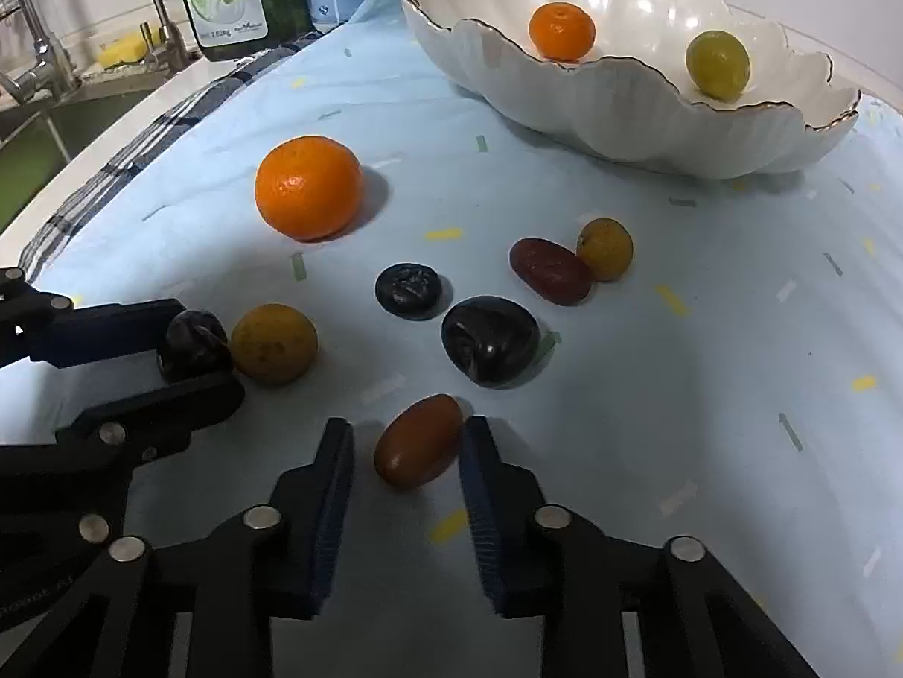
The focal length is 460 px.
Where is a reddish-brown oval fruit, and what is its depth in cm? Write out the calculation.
Pixel: (418, 447)
Opposite edges: (384, 480), (459, 406)
Span in the image = sqrt((459 - 384)^2 + (480 - 406)^2) = 105 px
True span ≈ 2.9 cm
Distance = focal length * true span / span in the image = 460 * 2.9 / 105 = 12.7 cm
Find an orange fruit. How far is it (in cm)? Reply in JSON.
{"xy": [310, 182], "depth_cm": 16.7}
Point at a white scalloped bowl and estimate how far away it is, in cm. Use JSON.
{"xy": [628, 104], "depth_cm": 14.3}
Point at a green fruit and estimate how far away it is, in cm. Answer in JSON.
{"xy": [719, 64], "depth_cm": 21.6}
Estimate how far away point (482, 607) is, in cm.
9.6
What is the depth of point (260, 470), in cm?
12.5
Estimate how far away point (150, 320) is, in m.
0.139
